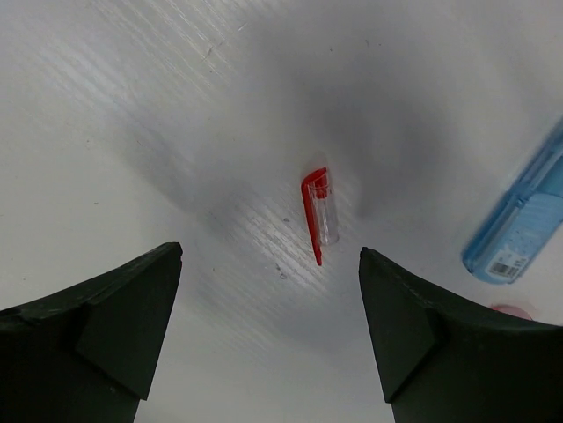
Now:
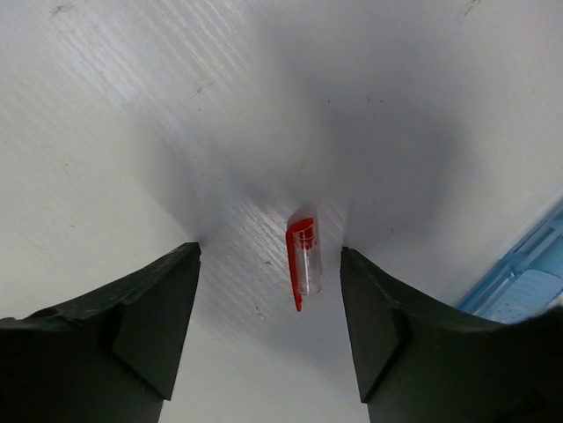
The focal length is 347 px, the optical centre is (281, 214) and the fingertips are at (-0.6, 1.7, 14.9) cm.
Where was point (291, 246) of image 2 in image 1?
[307, 198]
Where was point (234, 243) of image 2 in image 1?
[248, 205]
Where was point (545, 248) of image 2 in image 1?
[548, 172]
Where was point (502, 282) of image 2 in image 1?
[512, 211]
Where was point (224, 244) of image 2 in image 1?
[237, 208]
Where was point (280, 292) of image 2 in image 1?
[299, 249]
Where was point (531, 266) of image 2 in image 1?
[537, 190]
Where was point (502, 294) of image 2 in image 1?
[512, 222]
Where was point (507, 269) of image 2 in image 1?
[514, 198]
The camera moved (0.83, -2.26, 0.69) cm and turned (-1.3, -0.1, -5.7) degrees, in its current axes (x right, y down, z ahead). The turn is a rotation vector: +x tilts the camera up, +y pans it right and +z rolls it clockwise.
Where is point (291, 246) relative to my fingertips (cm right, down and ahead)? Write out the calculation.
Match in image 1: (307, 198)
Lens distortion: small
Without the rotation = (307, 198) rotated by (1.3, 0.1, 5.7) degrees = (309, 193)
Disparity in y = 193 - 246 = -53 px
Pixels from centre = 193 - 214 = -21 px
Depth = (focal length · move down - pixels from centre · move ahead) / disparity = (347 · (-2.26) - (-21) · 0.69) / (-53) = (-784.22 - (-14.49)) / (-53) = -769.73 / (-53) = 14.5 cm
Right of the camera = (x - centre x) · depth / focal length = (291 - 281) · 14.5 / 347 = 0.4 cm
Down from the camera = (y - centre y) · depth / focal length = (246 - 214) · 14.5 / 347 = 1.3 cm
Offset = (right, down, depth) - fingertips = (0.4, 1.3, 14.5) - (-0.6, 1.7, 14.9) = (1.0, -0.4, -0.4) cm
Between the fingers? yes
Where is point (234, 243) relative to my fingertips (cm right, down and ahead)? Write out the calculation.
Match in image 1: (248, 205)
Lens distortion: small
Without the rotation = (248, 205) rotated by (1.3, 0.1, 5.7) degrees = (250, 194)
Disparity in y = 194 - 243 = -49 px
Pixels from centre = 194 - 214 = -20 px
Depth = (focal length · move down - pixels from centre · move ahead) / disparity = (347 · (-2.26) - (-20) · 0.69) / (-49) = (-784.22 - (-13.8)) / (-49) = -770.42 / (-49) = 15.7 cm
Right of the camera = (x - centre x) · depth / focal length = (234 - 281) · 15.7 / 347 = -2.1 cm
Down from the camera = (y - centre y) · depth / focal length = (243 - 214) · 15.7 / 347 = 1.3 cm
Offset = (right, down, depth) - fingertips = (-2.1, 1.3, 15.7) - (-0.6, 1.7, 14.9) = (-1.5, -0.4, 0.8) cm
Between the fingers? maybe
